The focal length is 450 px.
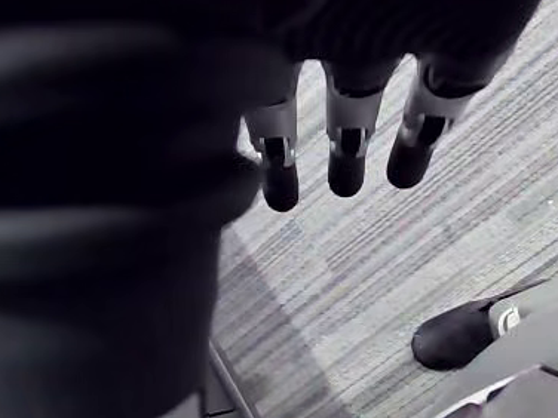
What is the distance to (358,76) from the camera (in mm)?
143

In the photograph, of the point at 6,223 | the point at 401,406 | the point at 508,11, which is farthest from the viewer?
the point at 401,406

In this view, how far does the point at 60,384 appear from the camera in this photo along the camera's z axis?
61 millimetres

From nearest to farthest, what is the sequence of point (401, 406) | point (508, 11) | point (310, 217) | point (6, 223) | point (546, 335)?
1. point (6, 223)
2. point (508, 11)
3. point (546, 335)
4. point (401, 406)
5. point (310, 217)

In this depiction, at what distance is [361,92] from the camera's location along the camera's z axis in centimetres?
15.9

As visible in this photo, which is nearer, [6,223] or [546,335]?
[6,223]

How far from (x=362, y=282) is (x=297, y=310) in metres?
0.10

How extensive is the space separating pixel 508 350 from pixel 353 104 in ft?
0.53

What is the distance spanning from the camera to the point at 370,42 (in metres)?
0.09

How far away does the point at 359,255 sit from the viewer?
63.6 centimetres

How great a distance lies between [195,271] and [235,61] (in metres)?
0.03

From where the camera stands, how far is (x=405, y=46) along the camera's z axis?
0.293ft

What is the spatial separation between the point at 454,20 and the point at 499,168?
58.2 cm

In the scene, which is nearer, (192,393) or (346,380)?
(192,393)

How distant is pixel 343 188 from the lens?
22.4 centimetres

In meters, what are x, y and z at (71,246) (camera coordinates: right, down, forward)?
(-0.024, 0.004, 0.053)

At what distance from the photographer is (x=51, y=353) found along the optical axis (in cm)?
5.8

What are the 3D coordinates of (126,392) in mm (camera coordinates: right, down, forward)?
(-23, 28, 66)

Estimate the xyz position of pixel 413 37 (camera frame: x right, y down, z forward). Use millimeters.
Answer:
(24, -30, 86)

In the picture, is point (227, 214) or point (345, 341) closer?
point (227, 214)

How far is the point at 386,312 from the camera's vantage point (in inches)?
23.50

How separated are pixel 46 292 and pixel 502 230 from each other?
60.9cm

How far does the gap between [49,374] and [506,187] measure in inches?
24.57
